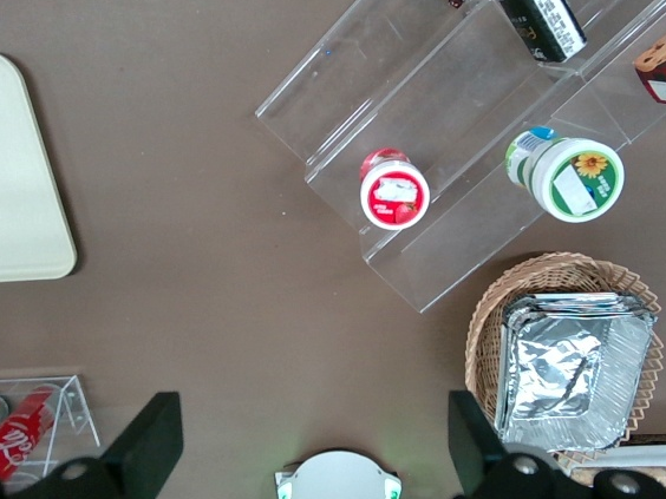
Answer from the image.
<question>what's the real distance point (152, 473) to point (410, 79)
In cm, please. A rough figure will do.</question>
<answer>46 centimeters</answer>
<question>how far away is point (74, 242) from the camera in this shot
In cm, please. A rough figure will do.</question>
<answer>57 centimeters</answer>
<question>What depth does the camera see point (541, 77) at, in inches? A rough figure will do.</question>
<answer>19 inches</answer>
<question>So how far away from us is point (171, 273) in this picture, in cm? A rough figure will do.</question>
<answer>58 centimeters</answer>
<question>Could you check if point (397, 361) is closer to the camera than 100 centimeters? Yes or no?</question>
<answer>yes</answer>
